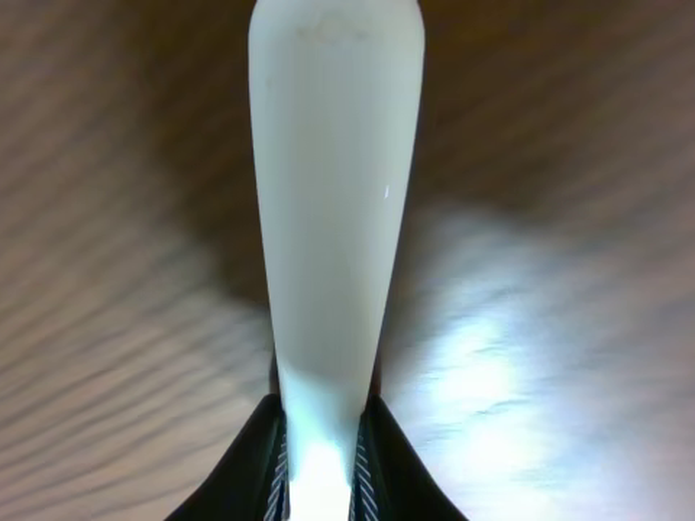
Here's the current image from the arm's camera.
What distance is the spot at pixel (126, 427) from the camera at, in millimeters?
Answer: 106 mm
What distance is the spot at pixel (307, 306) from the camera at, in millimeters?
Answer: 81 mm
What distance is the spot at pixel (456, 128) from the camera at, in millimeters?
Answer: 67 mm
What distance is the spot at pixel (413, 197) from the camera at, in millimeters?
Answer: 72 mm
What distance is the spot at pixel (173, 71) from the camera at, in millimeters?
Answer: 66 mm
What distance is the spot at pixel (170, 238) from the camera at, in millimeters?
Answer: 80 mm
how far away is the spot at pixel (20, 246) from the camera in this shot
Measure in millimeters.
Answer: 83 mm
